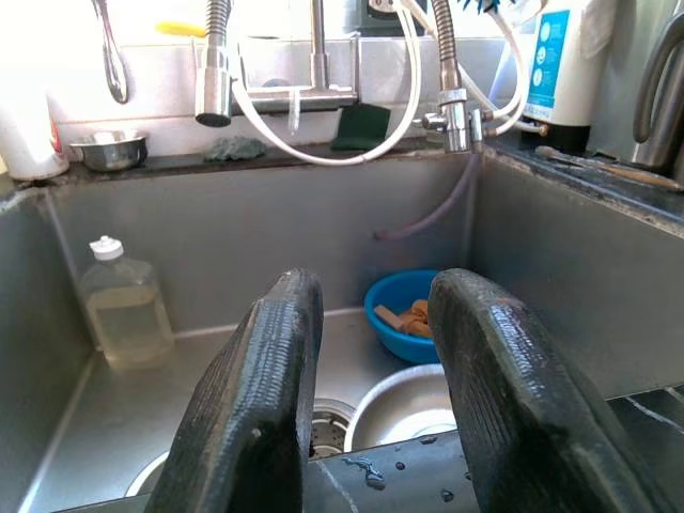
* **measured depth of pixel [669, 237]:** 0.311 metres
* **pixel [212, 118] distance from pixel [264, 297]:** 0.239 metres
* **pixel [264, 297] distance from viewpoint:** 0.078 metres
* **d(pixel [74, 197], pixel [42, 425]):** 0.238 metres
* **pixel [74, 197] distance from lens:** 0.467 metres
